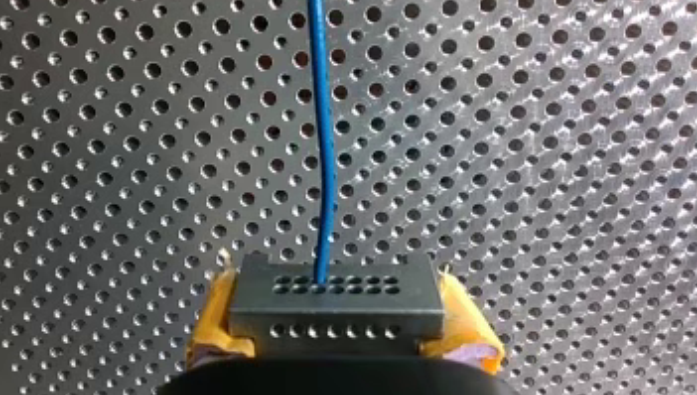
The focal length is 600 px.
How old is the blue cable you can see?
I can't tell how old the blue cable is from this photo.
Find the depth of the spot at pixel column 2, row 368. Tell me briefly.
Maybe 0.396 m.
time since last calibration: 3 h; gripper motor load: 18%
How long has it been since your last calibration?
It has been 3 hours since my last calibration.
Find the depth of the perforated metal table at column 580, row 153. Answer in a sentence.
The camera is 0.360 m from the perforated metal table at column 580, row 153.
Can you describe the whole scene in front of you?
I see a shiny metal surface covered in rows of round holes. Near the bottom, a dark grey block with small holes sits between two orange-yellow pads, and a blue cable runs from it up to the top edge of the view.
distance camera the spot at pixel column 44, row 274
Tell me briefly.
Roughly 0.369 m.
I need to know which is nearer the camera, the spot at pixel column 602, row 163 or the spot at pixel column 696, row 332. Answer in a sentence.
The nearer one is the spot at pixel column 602, row 163.
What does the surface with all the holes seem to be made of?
It seems to be made of shiny, silvery metal.
